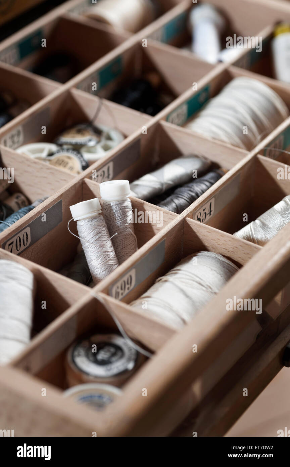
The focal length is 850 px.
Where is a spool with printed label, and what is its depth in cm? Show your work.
Pixel: (102, 360)
Endpoints: (65, 365), (143, 356)
Apparent size = √((143 - 65)² + (365 - 356)²) = 79 px
Real size ≈ 4.0 cm
Distance from the camera = focal length · real size / apparent size = 850 · 4.0 / 79 = 43.0 cm
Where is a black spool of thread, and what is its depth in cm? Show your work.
Pixel: (190, 192)
Endpoints: (164, 209), (221, 171)
Apparent size = √((221 - 164)² + (209 - 171)²) = 69 px
Real size ≈ 4.3 cm
Distance from the camera = focal length · real size / apparent size = 850 · 4.3 / 69 = 53.0 cm
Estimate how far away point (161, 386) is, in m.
0.393
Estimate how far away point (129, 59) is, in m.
0.683
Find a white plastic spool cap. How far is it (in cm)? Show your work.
Pixel: (206, 15)
Endpoints: (190, 11), (225, 21)
Apparent size = √((225 - 190)² + (21 - 11)²) = 36 px
Real size ≈ 3.1 cm
Distance from the camera = focal length · real size / apparent size = 850 · 3.1 / 36 = 73.2 cm
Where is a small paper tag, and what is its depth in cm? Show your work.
Pixel: (138, 272)
Endpoints: (112, 296), (164, 248)
Apparent size = √((164 - 112)² + (296 - 248)²) = 71 px
Real size ≈ 4.0 cm
Distance from the camera = focal length · real size / apparent size = 850 · 4.0 / 71 = 47.9 cm
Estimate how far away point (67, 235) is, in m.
0.530
